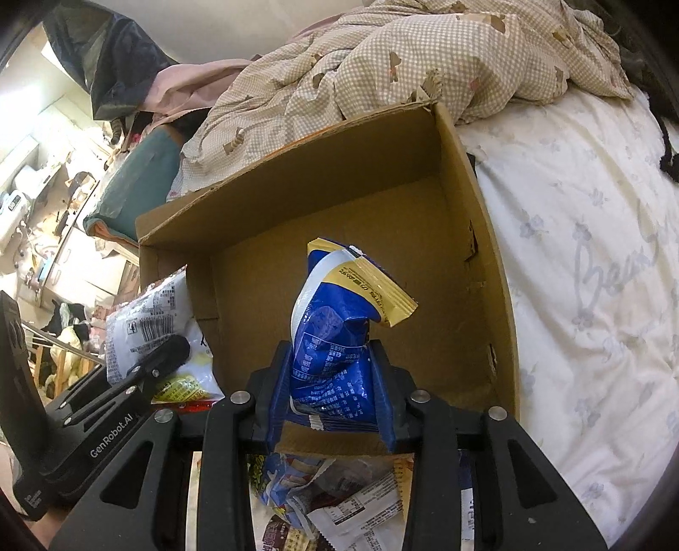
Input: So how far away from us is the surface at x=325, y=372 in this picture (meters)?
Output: 0.098m
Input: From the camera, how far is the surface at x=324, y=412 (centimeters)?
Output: 9.4cm
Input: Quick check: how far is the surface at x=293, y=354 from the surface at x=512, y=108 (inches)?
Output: 16.8in
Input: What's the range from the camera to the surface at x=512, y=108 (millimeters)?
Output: 247mm
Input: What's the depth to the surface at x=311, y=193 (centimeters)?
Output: 20.3cm
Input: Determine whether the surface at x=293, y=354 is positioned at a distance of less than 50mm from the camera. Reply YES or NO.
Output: NO
